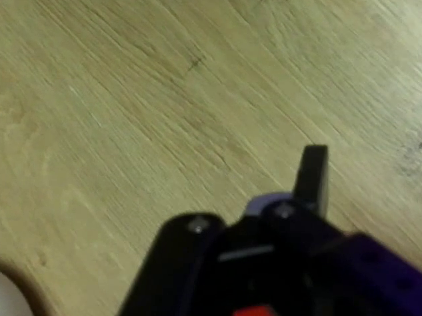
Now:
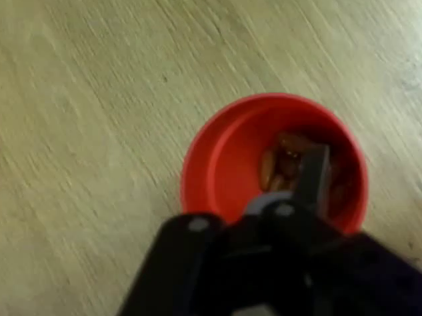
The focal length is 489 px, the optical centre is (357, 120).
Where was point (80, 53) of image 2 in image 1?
[110, 209]
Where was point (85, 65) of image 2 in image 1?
[116, 218]
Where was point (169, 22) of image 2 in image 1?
[178, 162]
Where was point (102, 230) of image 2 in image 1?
out of view
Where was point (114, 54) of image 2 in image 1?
[138, 203]
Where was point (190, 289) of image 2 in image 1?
on the gripper
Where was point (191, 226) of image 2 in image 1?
on the gripper
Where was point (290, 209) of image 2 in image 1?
on the gripper
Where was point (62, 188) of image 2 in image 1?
out of view
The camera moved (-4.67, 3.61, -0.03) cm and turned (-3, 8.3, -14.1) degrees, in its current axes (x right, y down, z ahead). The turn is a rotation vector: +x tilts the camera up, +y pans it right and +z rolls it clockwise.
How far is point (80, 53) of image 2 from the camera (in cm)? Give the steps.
Same point in image 1: (110, 209)
Lens distortion: small
Without the rotation = (110, 209) rotated by (3, -8.3, 14.1) degrees = (3, 113)
Shift in x = 3 - 80 = -77 px
Pixels from centre = 3 - 357 = -354 px
Depth = (focal length * move right - pixels from centre * move ahead) / shift = (489 * (-4.67) - (-354) * (-0.03)) / (-77) = (-2283.63 - 10.62) / (-77) = -2294.25 / (-77) = 29.8 cm
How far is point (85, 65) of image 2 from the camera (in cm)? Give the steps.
Same point in image 1: (116, 218)
Lens distortion: small
Without the rotation = (116, 218) rotated by (3, -8.3, 14.1) degrees = (7, 124)
Shift in x = 7 - 85 = -78 px
Pixels from centre = 7 - 357 = -350 px
Depth = (focal length * move right - pixels from centre * move ahead) / shift = (489 * (-4.67) - (-350) * (-0.03)) / (-78) = (-2283.63 - 10.5) / (-78) = -2294.13 / (-78) = 29.4 cm
